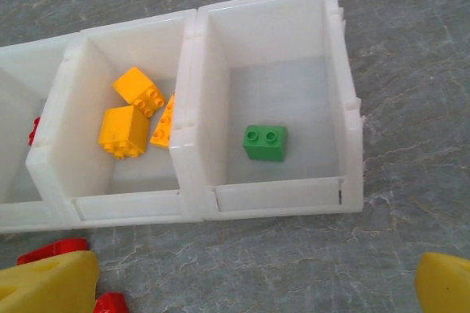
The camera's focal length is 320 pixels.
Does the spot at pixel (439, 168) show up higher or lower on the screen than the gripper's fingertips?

higher

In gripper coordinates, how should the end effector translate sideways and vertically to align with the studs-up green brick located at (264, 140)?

0.5 centimeters to the right, then 3.5 centimeters down

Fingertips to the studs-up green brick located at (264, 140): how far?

about 17.3 centimeters

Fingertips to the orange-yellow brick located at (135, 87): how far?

about 27.2 centimeters

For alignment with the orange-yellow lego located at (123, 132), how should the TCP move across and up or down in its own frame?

12.5 centimeters to the left, then 4.1 centimeters down

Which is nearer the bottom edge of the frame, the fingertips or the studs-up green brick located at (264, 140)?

the fingertips

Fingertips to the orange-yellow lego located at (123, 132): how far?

about 24.1 centimeters

